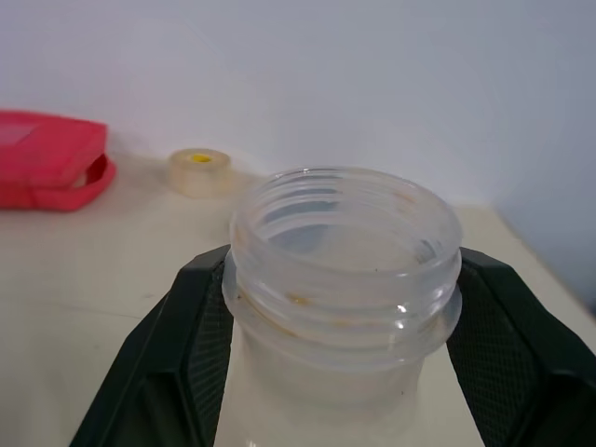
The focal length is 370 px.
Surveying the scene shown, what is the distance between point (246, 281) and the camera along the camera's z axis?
74 millimetres

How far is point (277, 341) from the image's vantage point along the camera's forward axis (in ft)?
0.233

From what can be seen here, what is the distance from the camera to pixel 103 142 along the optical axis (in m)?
0.566

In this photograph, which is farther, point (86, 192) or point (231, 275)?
point (86, 192)

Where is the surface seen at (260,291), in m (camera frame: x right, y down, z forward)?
(-0.006, 0.014, 0.073)

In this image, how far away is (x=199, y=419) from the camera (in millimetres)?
63

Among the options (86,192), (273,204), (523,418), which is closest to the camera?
(523,418)

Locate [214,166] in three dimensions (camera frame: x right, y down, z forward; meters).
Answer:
(-0.127, -0.093, 0.592)

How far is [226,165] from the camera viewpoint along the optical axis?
1.984 feet

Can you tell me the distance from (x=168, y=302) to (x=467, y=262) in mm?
62

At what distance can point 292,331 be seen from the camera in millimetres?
70

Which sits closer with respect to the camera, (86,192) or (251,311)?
(251,311)

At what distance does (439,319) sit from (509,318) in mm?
13

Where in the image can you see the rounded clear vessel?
[342, 251]

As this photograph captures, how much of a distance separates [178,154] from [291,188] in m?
0.569

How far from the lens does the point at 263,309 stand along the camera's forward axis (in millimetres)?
72

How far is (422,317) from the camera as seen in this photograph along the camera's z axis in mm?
71
